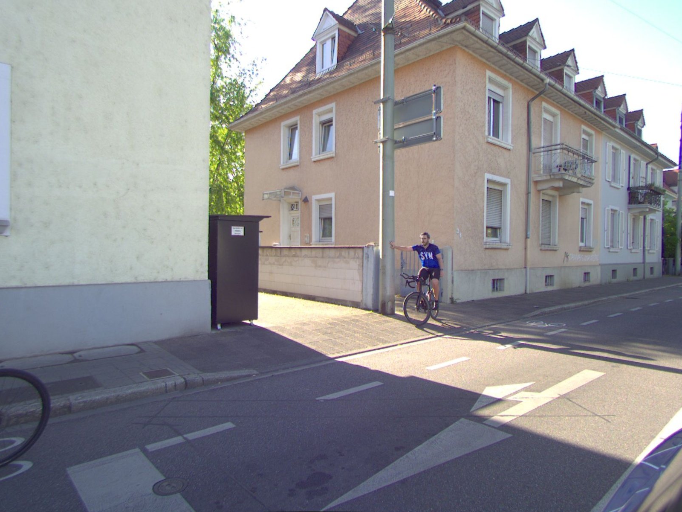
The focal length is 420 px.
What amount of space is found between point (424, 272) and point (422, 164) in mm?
4743

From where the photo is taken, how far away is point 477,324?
9285 mm

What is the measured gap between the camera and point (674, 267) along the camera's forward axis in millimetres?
32778

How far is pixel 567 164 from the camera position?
50.4 ft

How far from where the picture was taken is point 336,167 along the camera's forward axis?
15.9 meters

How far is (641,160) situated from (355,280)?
24102mm

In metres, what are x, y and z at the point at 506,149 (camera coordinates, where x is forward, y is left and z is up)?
(14.31, -5.44, 3.36)

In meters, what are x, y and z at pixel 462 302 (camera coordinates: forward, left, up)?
(12.17, -3.41, -1.25)

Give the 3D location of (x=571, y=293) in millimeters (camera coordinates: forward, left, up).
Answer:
(15463, -8077, -1255)

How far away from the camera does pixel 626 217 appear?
77.5 feet

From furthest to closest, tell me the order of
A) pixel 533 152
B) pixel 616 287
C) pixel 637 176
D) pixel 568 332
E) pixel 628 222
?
pixel 637 176, pixel 628 222, pixel 616 287, pixel 533 152, pixel 568 332

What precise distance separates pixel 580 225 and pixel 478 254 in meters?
8.59

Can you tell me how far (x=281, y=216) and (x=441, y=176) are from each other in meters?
8.09

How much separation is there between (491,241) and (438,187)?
8.35ft

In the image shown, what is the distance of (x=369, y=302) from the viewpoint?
32.9 feet

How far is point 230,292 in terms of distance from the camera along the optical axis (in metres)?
7.44

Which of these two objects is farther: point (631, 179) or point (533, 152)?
point (631, 179)

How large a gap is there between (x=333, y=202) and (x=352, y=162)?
1.63 metres

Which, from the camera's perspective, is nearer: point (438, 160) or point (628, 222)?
point (438, 160)

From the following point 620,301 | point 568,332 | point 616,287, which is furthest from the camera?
point 616,287

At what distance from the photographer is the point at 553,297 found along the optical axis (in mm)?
13888

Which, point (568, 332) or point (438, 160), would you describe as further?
point (438, 160)

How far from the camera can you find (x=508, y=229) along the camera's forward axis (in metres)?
14.7
